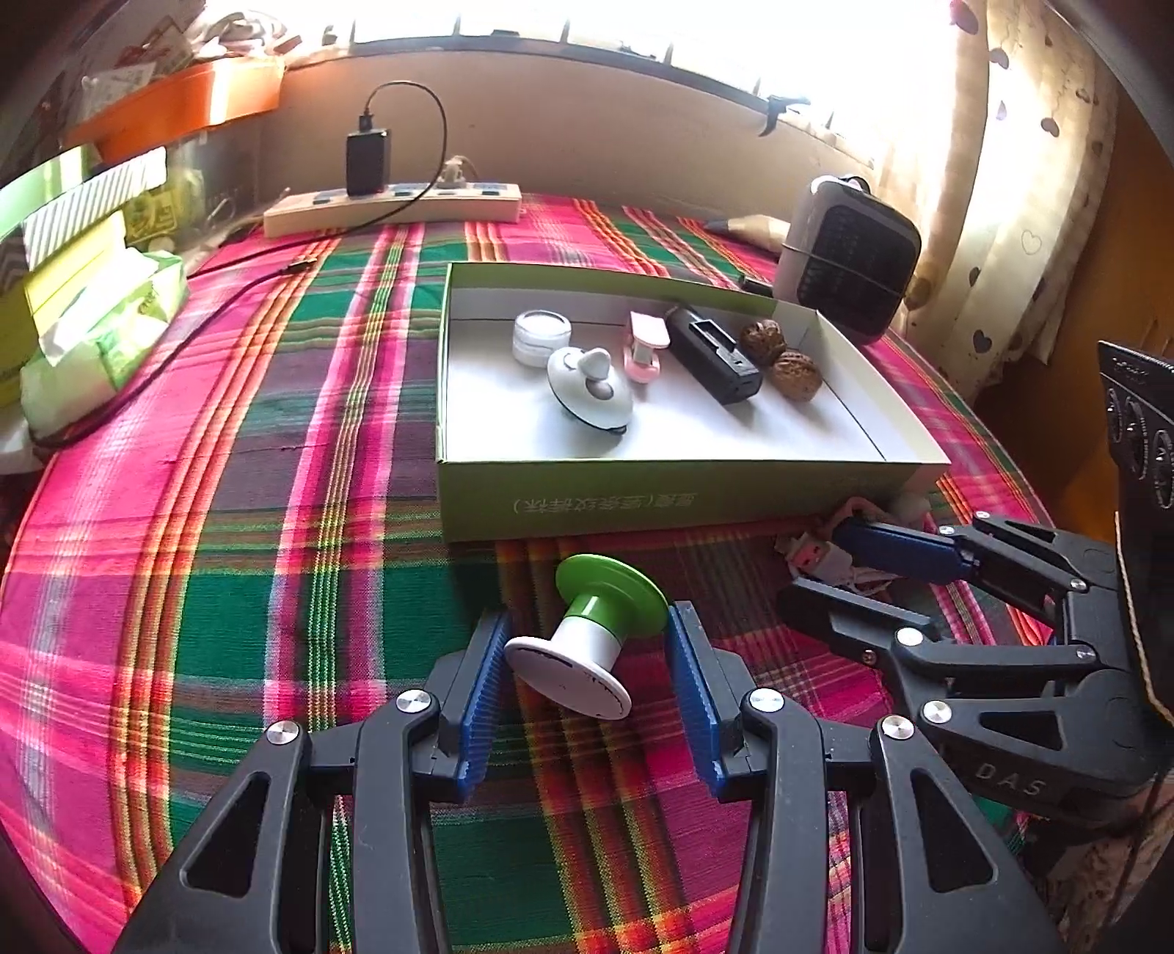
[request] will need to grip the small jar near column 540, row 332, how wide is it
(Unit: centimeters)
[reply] roughly 2.6 cm
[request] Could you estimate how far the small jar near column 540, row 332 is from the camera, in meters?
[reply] roughly 0.196 m
